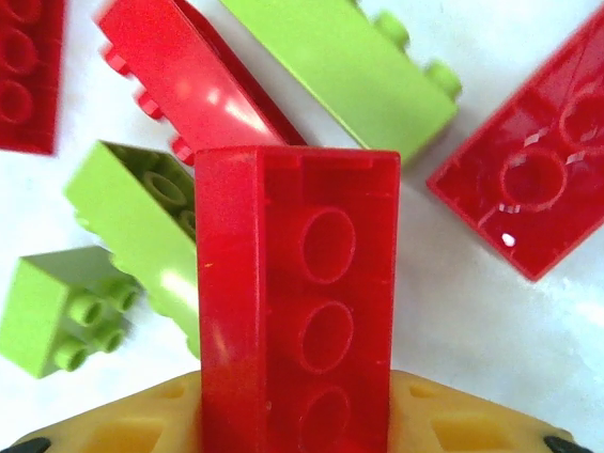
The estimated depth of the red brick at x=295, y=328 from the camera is 0.069 m.
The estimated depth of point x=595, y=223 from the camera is 0.088 m.
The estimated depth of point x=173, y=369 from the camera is 0.141 m.
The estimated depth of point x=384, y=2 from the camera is 0.117 m.
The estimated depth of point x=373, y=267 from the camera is 0.077 m.
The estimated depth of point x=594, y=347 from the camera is 0.108 m.
